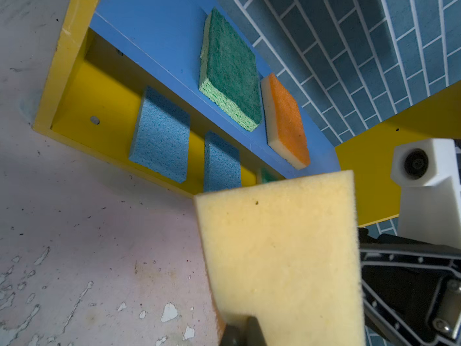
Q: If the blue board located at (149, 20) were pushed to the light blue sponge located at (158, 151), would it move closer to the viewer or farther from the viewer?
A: Farther
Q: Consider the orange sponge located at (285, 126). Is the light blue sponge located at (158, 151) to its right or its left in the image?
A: Left
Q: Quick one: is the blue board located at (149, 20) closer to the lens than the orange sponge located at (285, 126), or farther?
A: Closer
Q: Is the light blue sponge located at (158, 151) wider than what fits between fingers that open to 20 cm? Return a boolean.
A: False
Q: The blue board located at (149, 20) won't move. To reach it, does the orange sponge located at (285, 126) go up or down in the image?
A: Up
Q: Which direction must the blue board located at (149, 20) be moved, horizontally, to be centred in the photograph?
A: Right
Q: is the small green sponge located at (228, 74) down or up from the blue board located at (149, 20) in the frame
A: Down
